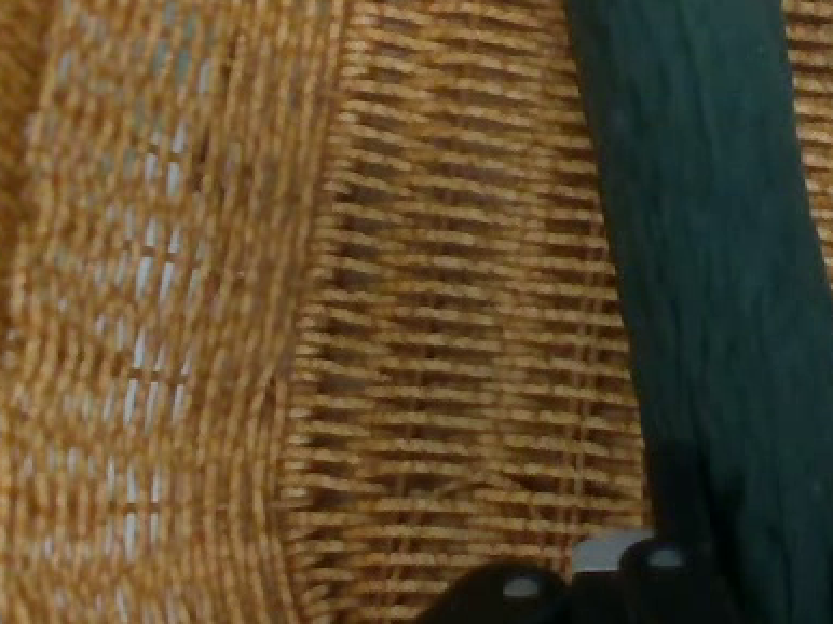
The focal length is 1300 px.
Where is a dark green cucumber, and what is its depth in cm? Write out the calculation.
Location: (713, 238)
Edges: (621, 302), (823, 265)
Apparent size = sqrt((823 - 621)^2 + (302 - 265)^2) = 205 px
Physical size: about 3.0 cm
Depth = focal length * physical size / apparent size = 1300 * 3.0 / 205 = 19.0 cm
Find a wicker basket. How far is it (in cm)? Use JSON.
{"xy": [203, 394], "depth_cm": 25.1}
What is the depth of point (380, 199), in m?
0.265
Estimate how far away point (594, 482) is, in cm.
25.1
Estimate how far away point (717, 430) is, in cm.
18.5
